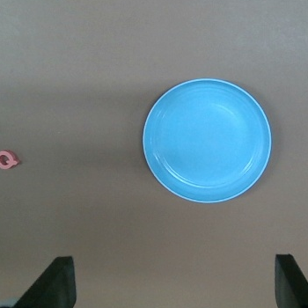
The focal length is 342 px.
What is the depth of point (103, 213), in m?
0.59
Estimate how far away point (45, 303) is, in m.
0.12
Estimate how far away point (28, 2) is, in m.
0.52
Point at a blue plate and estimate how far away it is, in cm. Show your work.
Pixel: (208, 140)
Edges: (143, 140), (271, 140)
Size in pixels = 271 − 143 = 128 px
Real size ≈ 19.8 cm
Depth = focal length × real size ÷ size in pixels = 342 × 19.8 ÷ 128 = 52.9 cm
